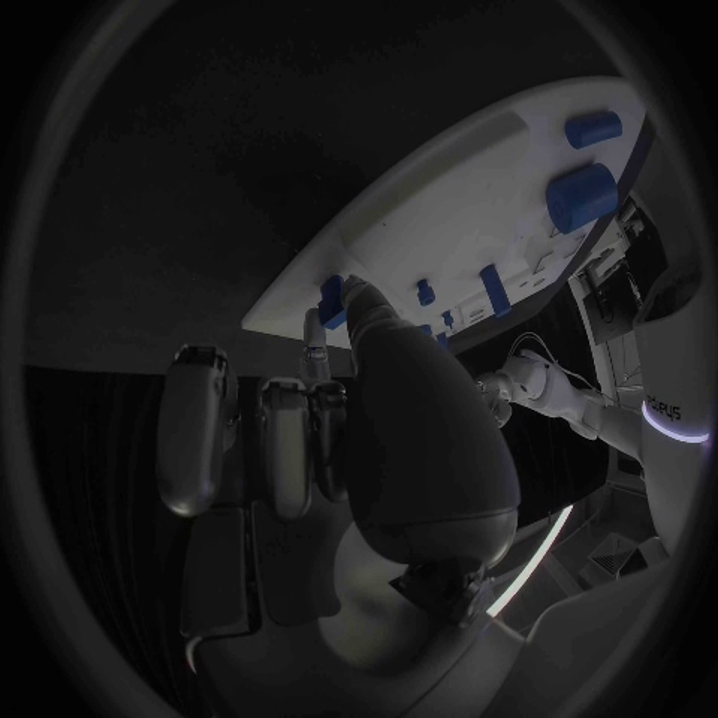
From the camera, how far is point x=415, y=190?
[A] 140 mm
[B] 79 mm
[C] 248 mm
[B] 79 mm
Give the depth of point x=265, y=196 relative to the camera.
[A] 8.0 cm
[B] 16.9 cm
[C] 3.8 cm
[A] 8.0 cm
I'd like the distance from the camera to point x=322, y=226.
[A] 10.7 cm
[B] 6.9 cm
[A] 10.7 cm
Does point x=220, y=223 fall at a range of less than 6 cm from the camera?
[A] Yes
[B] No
[B] No
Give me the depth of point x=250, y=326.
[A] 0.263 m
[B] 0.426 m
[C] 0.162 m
[C] 0.162 m
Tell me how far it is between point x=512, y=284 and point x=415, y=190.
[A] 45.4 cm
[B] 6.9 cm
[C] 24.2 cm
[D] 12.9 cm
[C] 24.2 cm
